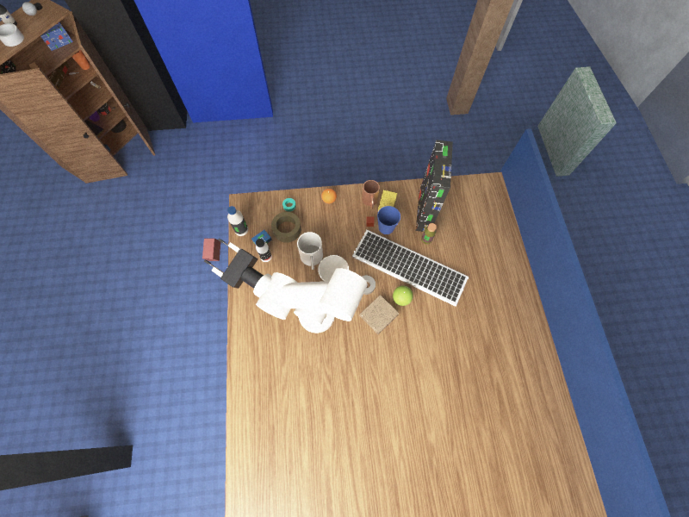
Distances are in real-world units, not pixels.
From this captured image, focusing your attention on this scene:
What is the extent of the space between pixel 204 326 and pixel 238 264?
1.113 metres

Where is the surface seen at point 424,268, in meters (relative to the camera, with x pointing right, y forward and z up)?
(0.306, 1.533, -0.038)

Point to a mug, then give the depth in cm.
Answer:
(310, 246), 157.9 cm

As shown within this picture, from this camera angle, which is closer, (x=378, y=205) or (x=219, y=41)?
(x=378, y=205)

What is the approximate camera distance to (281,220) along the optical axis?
5.247 feet

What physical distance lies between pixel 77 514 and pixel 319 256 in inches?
67.07

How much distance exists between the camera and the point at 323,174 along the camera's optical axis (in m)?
2.619

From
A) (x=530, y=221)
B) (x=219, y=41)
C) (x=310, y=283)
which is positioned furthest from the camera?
(x=219, y=41)

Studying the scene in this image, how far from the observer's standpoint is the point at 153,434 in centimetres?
200.0

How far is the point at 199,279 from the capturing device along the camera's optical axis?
232.5cm

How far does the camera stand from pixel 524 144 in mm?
1519

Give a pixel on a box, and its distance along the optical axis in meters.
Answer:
(435, 184), 1.316 meters

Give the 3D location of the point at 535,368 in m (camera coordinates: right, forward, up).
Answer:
(0.671, 1.407, -0.386)

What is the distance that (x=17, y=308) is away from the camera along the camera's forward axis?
2.247m

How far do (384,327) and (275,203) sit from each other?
26.75 inches

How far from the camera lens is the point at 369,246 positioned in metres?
1.568

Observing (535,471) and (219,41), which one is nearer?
(535,471)

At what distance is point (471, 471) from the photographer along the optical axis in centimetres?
127.8

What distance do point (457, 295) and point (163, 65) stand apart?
7.263ft

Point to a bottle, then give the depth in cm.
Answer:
[263,250], 146.4 cm

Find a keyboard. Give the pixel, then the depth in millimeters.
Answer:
(411, 267), 1534 millimeters
